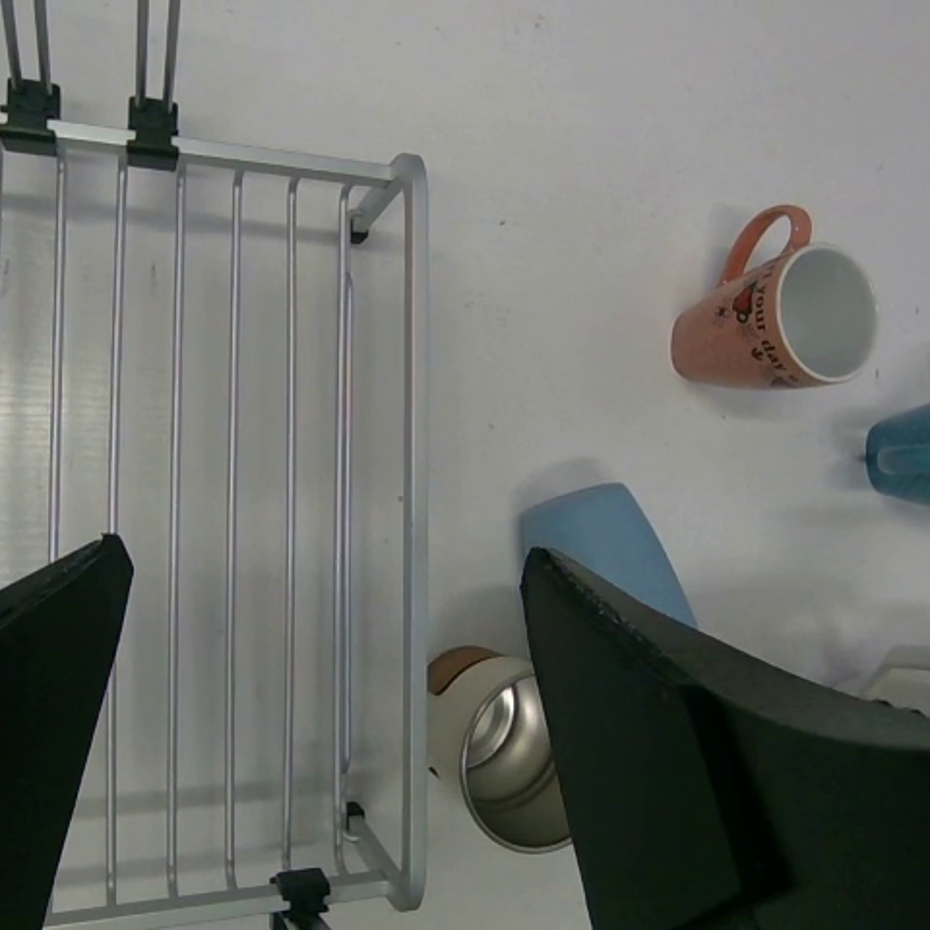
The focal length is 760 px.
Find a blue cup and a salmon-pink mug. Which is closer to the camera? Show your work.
Blue cup: pixel (923, 450), depth ≈ 40.9 cm
Salmon-pink mug: pixel (764, 343), depth ≈ 36.6 cm
Comparison: 36.6 < 40.9
Answer: salmon-pink mug
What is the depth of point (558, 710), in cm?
12.5
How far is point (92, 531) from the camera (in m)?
0.34
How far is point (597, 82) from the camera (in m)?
0.43
